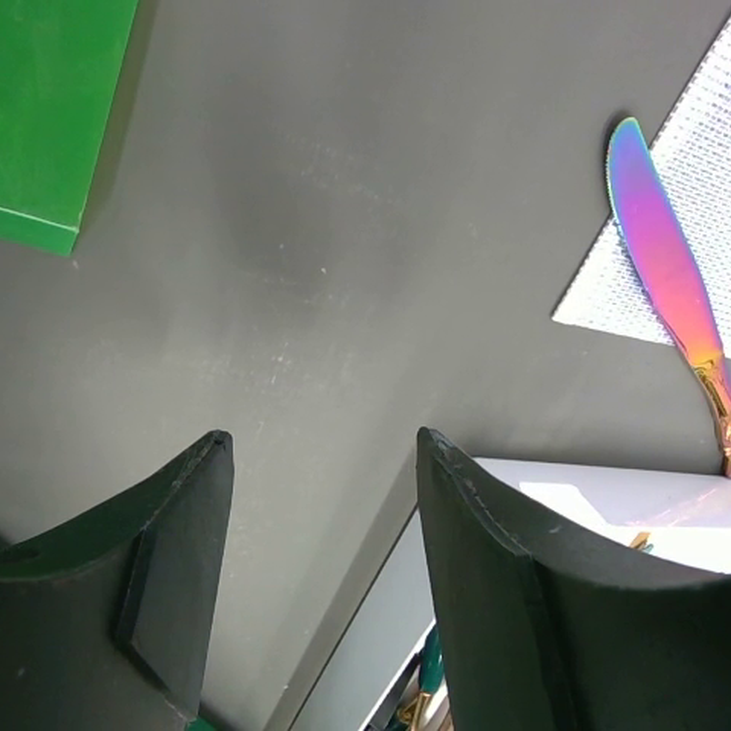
In the approach direction, what's the distance between the fingertips and the iridescent knife?
approximately 2.9 in
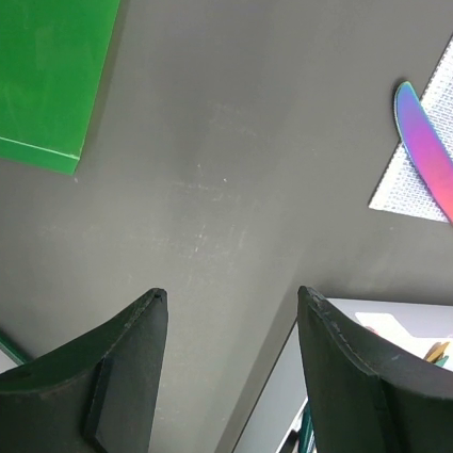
In the approach direction, what's the distance between the fingertips and the iridescent knife?
approximately 3.8 in
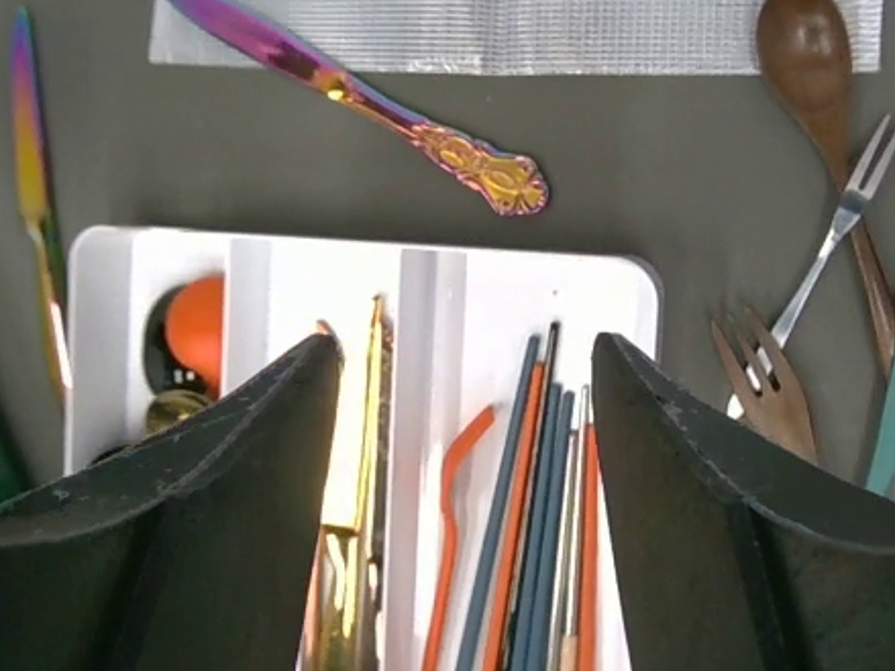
In the approach direction, what's the distance between the fingertips and the wooden spoon?
approximately 6.3 in
